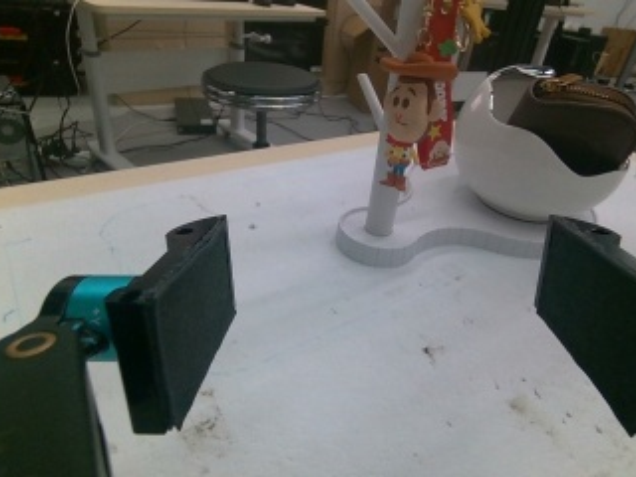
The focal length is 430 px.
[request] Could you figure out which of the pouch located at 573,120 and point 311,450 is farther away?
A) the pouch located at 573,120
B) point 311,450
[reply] A)
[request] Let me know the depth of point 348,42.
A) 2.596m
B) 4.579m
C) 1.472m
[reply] A)
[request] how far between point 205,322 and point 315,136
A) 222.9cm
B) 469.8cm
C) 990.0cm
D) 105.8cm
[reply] A)
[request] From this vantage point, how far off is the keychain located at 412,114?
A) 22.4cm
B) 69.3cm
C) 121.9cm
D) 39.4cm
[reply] A)
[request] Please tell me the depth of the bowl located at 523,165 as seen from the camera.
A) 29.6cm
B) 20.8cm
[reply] A)
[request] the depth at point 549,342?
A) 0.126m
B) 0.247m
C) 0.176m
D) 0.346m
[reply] B)
